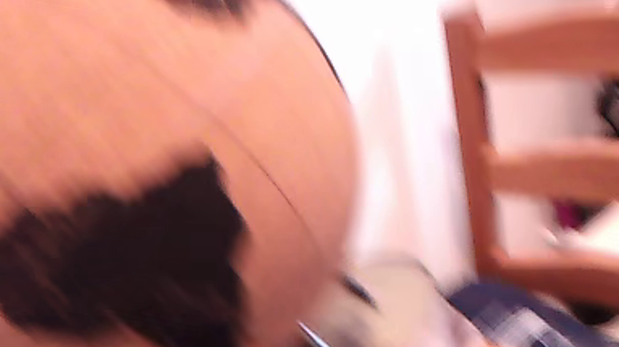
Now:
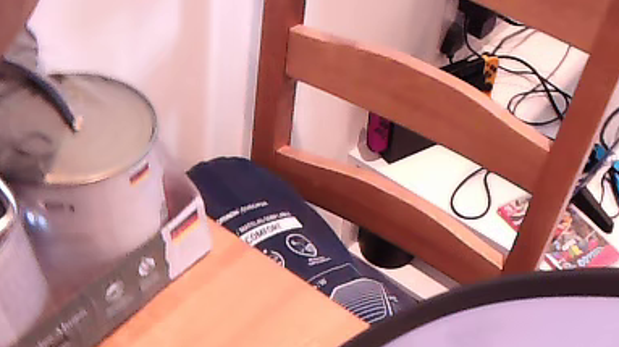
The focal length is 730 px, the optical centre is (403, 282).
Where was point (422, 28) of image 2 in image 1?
[578, 104]
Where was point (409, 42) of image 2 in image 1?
[571, 122]
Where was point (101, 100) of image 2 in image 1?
[388, 280]
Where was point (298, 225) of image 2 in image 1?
[543, 324]
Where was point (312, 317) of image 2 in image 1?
out of view
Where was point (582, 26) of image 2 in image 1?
out of view
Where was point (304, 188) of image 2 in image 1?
[527, 283]
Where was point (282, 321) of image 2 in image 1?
out of view
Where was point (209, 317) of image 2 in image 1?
out of view
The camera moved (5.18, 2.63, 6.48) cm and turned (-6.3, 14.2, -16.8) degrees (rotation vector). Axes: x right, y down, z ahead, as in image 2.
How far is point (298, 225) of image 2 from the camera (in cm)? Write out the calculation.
Same point in image 1: (543, 324)
Lens distortion: small
Without the rotation = (543, 324) rotated by (6.3, -14.2, 16.8) degrees = (357, 256)
Shift in x = 357 - 298 = 59 px
Pixels from centre = 357 - 403 = -46 px
Depth = (focal length * move right - pixels from centre * move ahead) / shift = (730 * 5.18 - (-46) * 6.48) / 59 = (3781.4 - (-298.08)) / 59 = 4079.48 / 59 = 69.1 cm
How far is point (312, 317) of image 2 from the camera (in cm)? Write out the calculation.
Same point in image 1: out of view, so can't triangulate
Depth by eye: about 51.5 cm
